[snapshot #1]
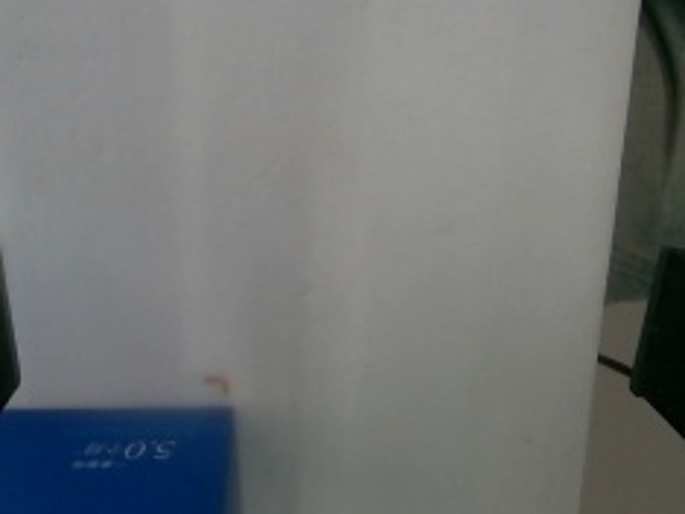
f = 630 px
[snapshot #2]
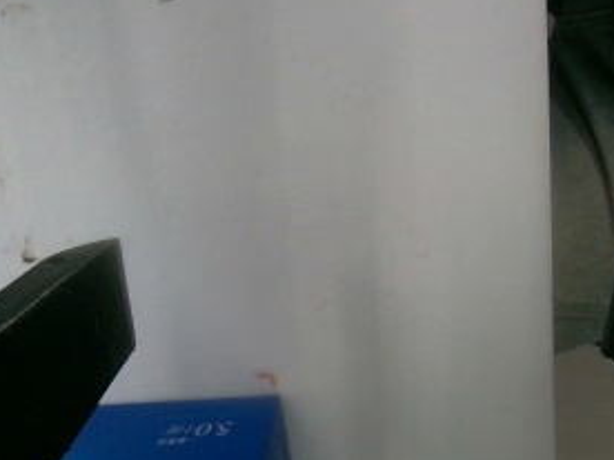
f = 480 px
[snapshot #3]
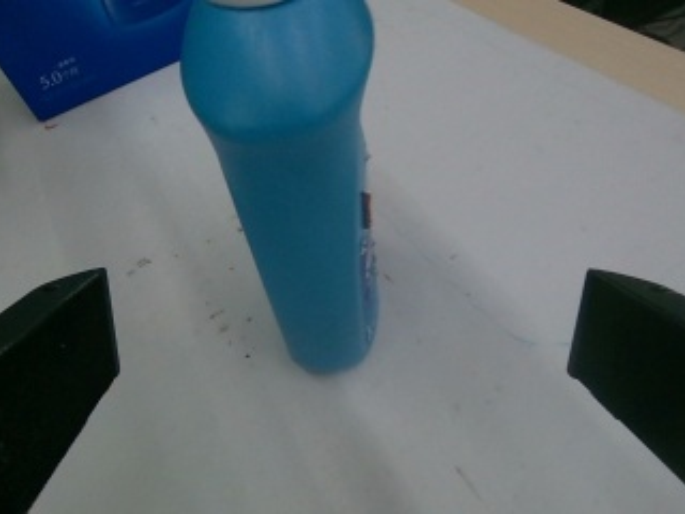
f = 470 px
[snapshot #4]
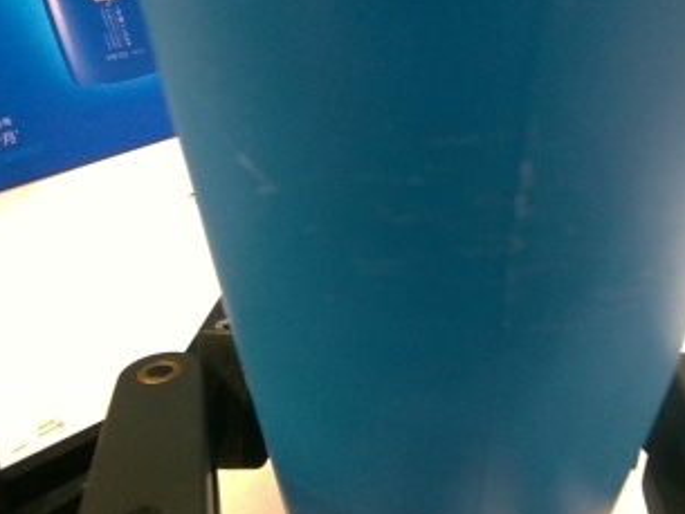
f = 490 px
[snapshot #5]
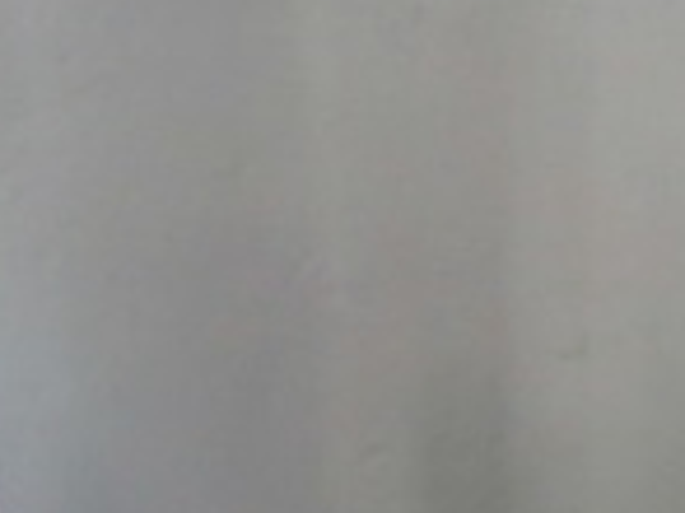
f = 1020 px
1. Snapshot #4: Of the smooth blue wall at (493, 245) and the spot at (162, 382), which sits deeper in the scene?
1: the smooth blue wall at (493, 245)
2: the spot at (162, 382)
2
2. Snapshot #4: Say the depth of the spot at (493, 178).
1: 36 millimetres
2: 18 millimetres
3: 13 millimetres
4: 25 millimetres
1
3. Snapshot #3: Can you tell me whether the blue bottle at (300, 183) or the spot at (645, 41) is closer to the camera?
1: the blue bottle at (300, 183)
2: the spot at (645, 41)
1
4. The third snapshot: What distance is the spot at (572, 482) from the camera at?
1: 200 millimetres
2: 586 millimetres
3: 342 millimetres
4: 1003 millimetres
1
